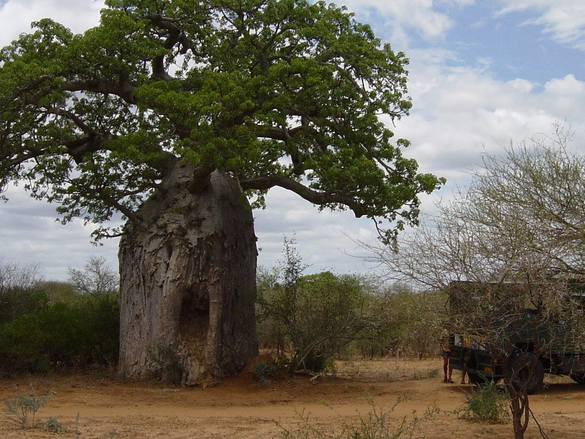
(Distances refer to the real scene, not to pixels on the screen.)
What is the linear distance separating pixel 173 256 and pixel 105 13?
5.01 metres

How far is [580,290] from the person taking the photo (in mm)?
9313

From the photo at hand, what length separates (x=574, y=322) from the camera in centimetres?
807

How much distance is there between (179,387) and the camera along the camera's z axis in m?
15.5

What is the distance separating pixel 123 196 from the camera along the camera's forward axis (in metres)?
17.6

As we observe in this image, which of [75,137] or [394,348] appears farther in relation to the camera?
[394,348]

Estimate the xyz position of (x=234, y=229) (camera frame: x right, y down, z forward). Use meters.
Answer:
(-1.22, 0.19, 16.60)

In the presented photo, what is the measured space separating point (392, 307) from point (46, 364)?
7947mm

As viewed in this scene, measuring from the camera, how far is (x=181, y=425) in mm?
11610

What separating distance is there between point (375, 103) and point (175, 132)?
4.01m

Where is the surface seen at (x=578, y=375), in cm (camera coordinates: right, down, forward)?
(592, 323, 1598)

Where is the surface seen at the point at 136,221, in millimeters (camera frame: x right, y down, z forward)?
(-3266, 33, 16718)

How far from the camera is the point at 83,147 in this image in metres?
17.1

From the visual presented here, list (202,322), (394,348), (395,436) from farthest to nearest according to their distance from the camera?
(394,348)
(202,322)
(395,436)

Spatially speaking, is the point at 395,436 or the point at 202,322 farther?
the point at 202,322

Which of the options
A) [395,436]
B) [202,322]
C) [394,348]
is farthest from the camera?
[394,348]

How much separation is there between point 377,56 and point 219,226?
474 centimetres

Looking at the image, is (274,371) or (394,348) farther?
(394,348)

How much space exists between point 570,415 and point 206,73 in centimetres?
905

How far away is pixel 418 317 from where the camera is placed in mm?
8432

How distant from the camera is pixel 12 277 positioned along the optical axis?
20.8 metres

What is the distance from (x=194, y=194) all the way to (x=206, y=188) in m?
0.32

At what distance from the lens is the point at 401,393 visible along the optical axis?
611 inches
